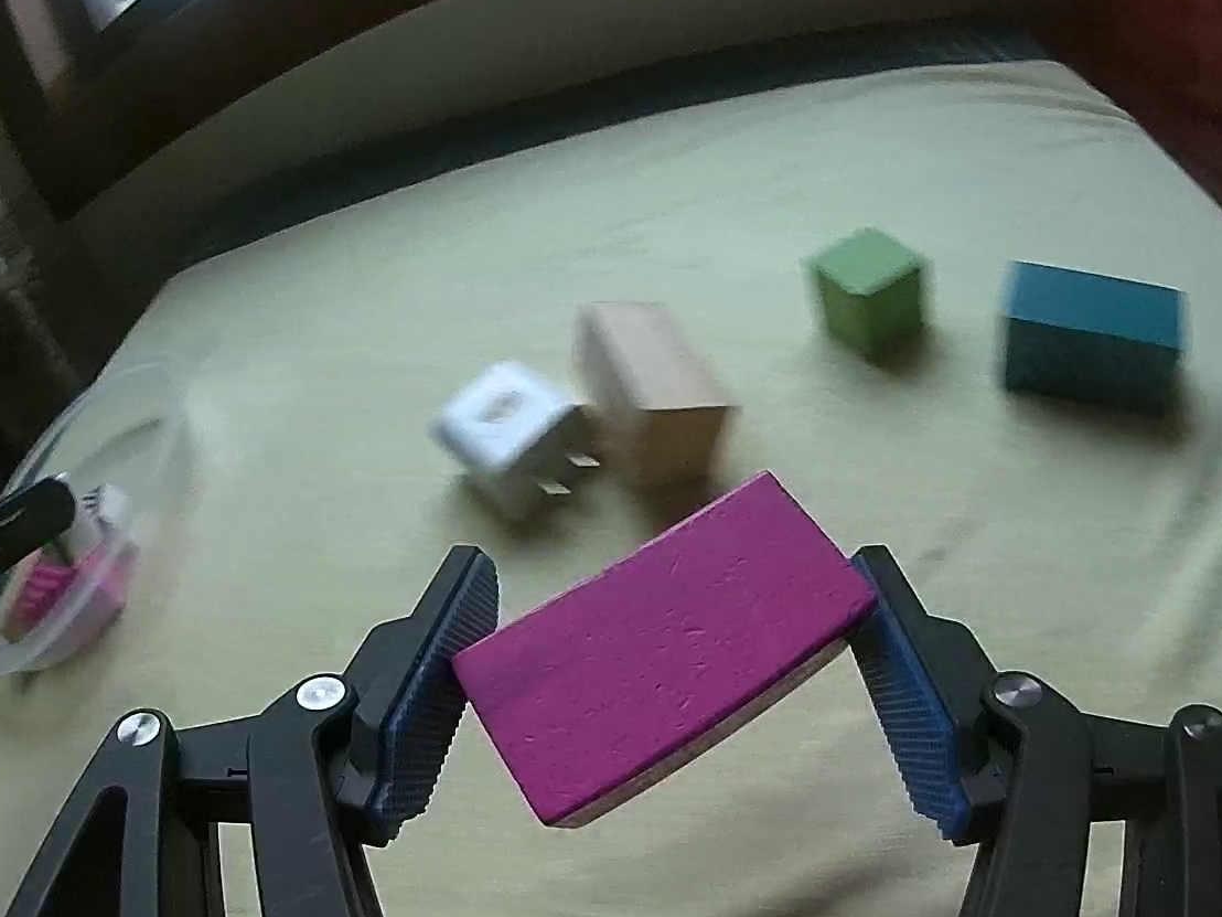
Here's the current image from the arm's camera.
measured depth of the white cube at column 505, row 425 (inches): 7.4
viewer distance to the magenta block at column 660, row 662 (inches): 3.3
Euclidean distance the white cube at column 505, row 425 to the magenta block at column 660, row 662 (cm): 11.7
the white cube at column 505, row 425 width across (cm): 3.9
